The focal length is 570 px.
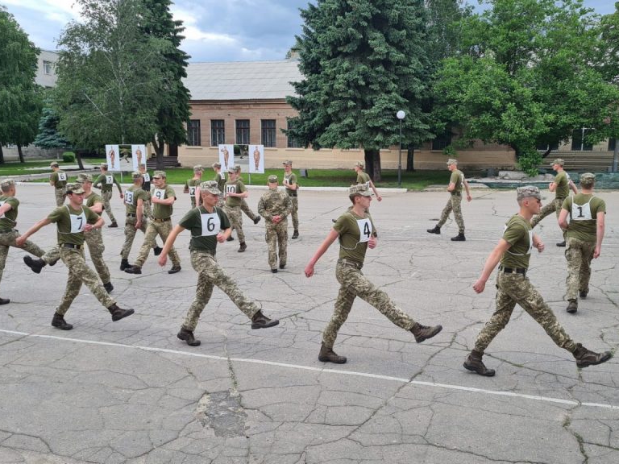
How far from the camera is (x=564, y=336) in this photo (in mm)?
5488

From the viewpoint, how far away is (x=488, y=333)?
5.73 m

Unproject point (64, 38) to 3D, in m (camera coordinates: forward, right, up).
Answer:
(37.88, -16.07, 12.76)

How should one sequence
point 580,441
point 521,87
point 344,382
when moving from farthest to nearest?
1. point 521,87
2. point 344,382
3. point 580,441

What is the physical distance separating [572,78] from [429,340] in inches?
1010

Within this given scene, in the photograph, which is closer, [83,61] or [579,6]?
[579,6]

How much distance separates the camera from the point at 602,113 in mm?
26941

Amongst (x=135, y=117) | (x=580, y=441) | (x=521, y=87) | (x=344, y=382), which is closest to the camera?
(x=580, y=441)

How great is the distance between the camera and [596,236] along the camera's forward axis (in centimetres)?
764

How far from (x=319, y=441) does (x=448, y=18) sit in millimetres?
33016

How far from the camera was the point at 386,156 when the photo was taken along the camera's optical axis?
41.8 m

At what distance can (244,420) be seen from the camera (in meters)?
5.02

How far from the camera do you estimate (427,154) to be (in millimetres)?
40336

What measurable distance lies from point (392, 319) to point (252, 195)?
21.0m

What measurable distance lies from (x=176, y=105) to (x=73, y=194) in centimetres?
3427

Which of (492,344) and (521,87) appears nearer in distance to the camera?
(492,344)

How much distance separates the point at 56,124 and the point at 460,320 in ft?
187

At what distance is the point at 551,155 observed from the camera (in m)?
38.4

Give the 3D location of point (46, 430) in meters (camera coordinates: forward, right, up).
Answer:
(4.97, -2.26, -1.71)

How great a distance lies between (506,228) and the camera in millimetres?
5506

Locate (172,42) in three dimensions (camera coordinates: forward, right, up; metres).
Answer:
(41.27, -9.90, 13.71)

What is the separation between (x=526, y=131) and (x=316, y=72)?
38.5ft
